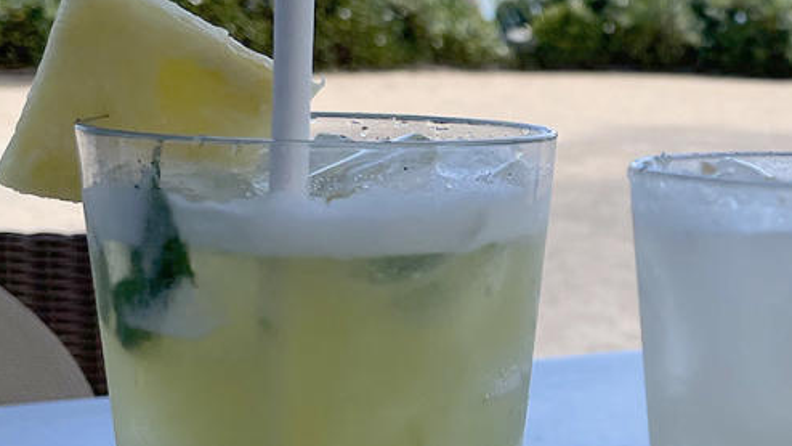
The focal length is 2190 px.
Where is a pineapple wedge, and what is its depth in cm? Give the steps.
Location: (129, 79)
Edges: (21, 111), (265, 56)
Size in pixels = √((265 − 21)² + (111 − 56)²) = 250 px
Physical size ≈ 4.6 cm
Distance = focal length × physical size ÷ size in pixels = 2190 × 4.6 ÷ 250 = 40.3 cm
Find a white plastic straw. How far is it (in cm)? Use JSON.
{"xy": [284, 178], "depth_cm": 37.5}
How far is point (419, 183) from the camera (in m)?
0.386
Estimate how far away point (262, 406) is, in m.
0.383
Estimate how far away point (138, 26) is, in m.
0.400
